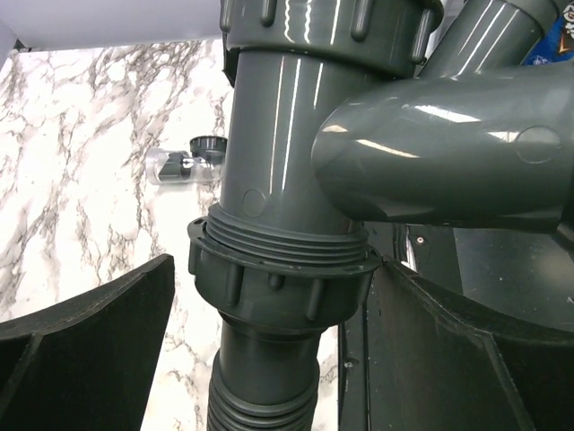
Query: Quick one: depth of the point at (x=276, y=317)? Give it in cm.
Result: 10.4 cm
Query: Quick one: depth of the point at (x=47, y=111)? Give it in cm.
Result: 66.9 cm
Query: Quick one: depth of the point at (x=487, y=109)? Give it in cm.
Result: 8.2 cm
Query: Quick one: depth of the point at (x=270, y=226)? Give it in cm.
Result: 10.3 cm
